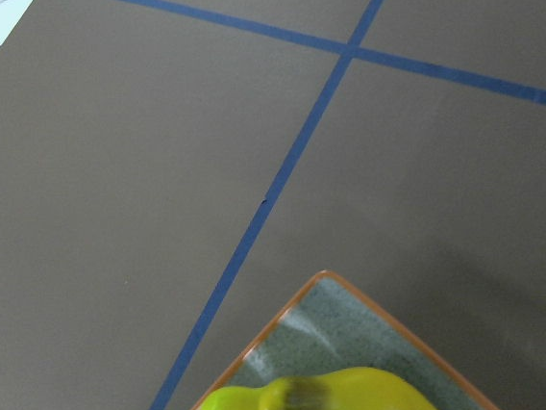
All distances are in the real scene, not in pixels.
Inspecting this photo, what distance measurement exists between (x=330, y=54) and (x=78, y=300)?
289mm

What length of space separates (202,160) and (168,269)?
0.307 ft

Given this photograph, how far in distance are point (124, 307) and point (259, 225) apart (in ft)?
0.403

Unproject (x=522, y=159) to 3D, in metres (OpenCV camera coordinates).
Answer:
(0.167, -0.031, 0.294)

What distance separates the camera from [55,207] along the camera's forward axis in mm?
407

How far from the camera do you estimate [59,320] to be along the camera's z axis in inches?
14.33

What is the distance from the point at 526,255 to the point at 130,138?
0.330 meters

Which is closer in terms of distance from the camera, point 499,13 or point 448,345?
point 448,345

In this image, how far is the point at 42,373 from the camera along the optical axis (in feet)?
1.153

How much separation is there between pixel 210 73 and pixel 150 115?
2.63 inches

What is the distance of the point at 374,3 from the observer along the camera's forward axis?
37.6 cm

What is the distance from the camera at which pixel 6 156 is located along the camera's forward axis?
45.2cm

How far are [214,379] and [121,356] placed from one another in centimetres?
7.8

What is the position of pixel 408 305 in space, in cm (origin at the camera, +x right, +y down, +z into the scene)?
(8.7, 6.4, 28.5)

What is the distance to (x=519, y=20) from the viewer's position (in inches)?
12.93

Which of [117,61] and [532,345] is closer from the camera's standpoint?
[532,345]

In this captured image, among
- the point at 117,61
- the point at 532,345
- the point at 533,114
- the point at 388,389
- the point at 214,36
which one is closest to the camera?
the point at 388,389

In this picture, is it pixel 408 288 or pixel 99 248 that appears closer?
pixel 408 288

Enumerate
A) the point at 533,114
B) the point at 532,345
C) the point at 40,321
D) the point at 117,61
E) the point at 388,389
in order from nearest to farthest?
the point at 388,389 < the point at 532,345 < the point at 533,114 < the point at 40,321 < the point at 117,61

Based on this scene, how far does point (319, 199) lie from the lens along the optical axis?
0.329 meters

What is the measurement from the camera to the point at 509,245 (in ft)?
0.912

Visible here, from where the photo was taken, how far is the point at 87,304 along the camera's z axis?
14.20 inches

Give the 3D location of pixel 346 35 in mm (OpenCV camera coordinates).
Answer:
(62, -143, 373)
